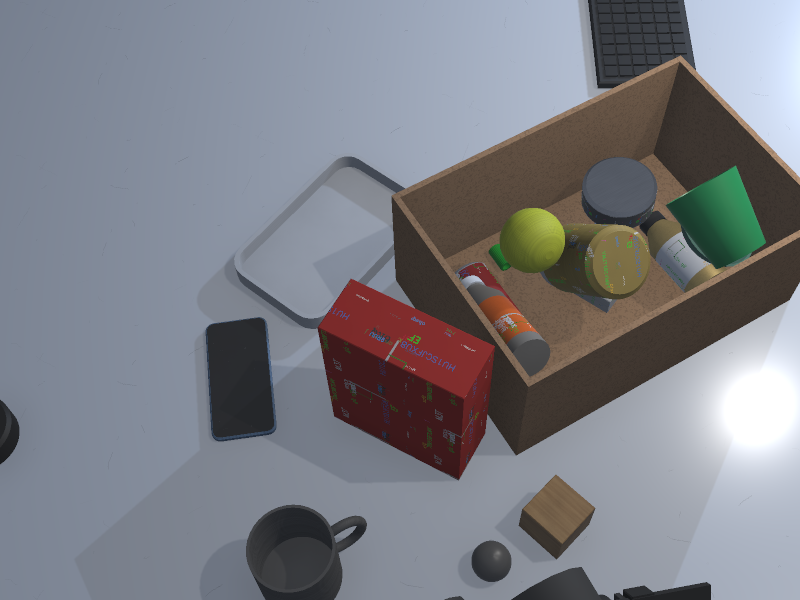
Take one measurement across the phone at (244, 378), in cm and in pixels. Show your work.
Actual size ≈ 7.1 cm
Edges: (208, 382), (271, 376)
Apparent size = √((271 − 208)² + (382 − 376)²) = 63 px
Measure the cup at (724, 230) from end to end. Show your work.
Actual size ≈ 8.8 cm
Edges: (700, 185), (740, 258)
Apparent size = √((740 − 700)² + (258 − 185)²) = 83 px
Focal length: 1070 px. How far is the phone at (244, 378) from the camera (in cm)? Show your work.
Distance = focal length × actual size / apparent size = 1070 × 7.1 / 63 = 120.6 cm
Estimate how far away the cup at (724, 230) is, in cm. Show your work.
Distance = focal length × actual size / apparent size = 1070 × 8.8 / 83 = 113.4 cm
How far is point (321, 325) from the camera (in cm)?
100.6
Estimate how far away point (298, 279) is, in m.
1.270
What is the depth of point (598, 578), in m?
1.083
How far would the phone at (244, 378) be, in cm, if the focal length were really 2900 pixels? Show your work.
Distance = focal length × actual size / apparent size = 2900 × 7.1 / 63 = 326.8 cm
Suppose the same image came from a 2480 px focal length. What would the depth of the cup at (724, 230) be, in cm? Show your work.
Distance = focal length × actual size / apparent size = 2480 × 8.8 / 83 = 262.9 cm
